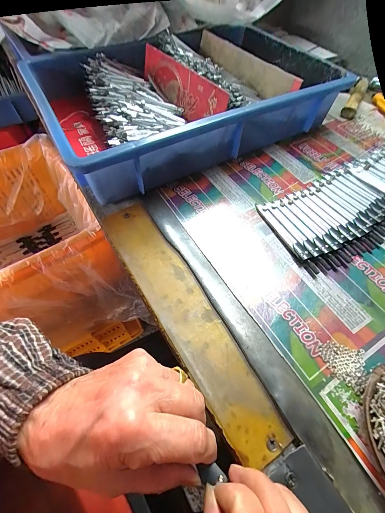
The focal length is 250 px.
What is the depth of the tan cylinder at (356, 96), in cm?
46.5
